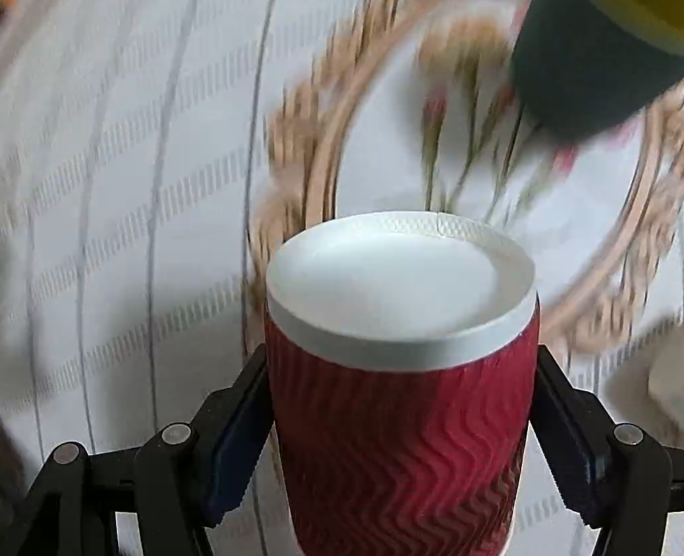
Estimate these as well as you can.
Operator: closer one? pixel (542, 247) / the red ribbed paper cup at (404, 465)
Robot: the red ribbed paper cup at (404, 465)
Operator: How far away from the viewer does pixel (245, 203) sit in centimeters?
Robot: 20.6 centimetres
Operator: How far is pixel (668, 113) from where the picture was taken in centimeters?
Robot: 17.2 centimetres
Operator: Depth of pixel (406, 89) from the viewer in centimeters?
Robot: 19.7 centimetres
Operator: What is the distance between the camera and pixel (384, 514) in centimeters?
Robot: 8.4 centimetres
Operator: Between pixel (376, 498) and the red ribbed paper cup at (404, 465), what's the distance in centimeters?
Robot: 1.3 centimetres
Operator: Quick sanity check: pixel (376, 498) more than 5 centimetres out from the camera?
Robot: yep
